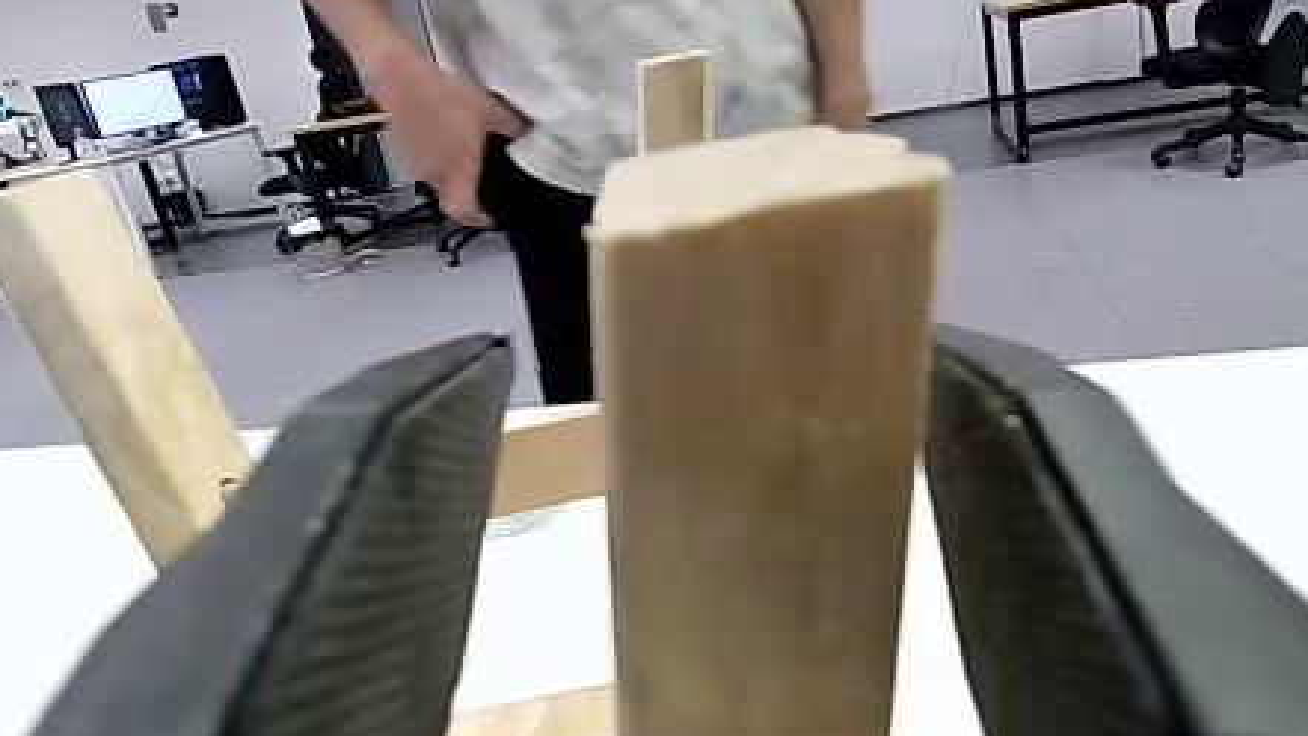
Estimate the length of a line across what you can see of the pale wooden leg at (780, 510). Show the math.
Actual size ≈ 2.8 cm
Edge pixels: (612, 510), (909, 510)
Size in pixels = 909 − 612 = 297 px
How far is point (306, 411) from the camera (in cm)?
7.8
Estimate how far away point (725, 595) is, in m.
0.085
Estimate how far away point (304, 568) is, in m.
0.061
